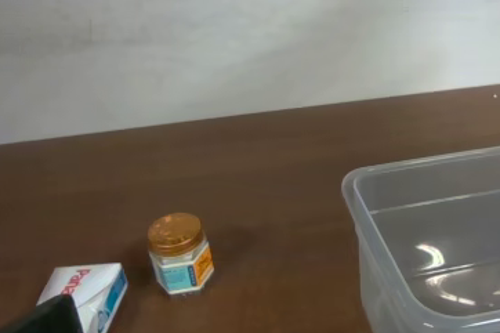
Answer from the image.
if the gripper shifts left, is it moving toward the box @ 496,221? Answer in JSON.
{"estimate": false}
Are the robot's fingers to the right of the jar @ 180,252? Answer in JSON.
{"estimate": true}
